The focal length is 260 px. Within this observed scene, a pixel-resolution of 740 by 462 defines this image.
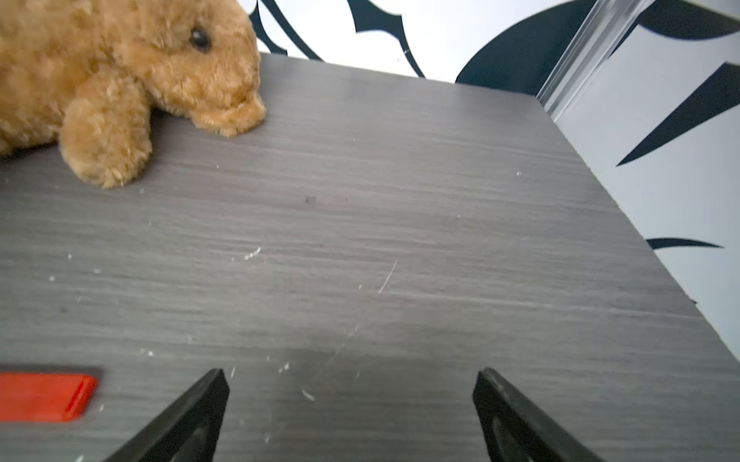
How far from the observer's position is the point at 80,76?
7.14 inches

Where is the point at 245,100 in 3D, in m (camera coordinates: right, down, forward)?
(-0.106, -0.118, 0.247)

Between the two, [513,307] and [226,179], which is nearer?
[513,307]

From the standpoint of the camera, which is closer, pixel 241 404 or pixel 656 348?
pixel 241 404

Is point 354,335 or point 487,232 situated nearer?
point 354,335

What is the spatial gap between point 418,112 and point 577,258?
22.4 centimetres

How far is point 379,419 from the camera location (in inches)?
5.02

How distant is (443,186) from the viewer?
0.24 meters

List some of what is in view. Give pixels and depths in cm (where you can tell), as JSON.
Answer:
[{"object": "red usb drive", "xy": [44, 396]}, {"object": "brown teddy bear", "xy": [120, 80], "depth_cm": 19.3}]

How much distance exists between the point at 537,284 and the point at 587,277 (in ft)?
0.16

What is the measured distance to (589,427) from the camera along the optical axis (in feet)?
0.46

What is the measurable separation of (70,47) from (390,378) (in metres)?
0.29

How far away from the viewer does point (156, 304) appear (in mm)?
147

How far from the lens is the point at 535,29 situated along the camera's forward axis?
371 millimetres

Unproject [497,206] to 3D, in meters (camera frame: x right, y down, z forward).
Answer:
(0.130, -0.022, 0.238)

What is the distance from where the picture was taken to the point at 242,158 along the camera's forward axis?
22.8 centimetres

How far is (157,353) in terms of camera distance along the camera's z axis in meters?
0.13

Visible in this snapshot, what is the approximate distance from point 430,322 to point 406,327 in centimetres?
1.7
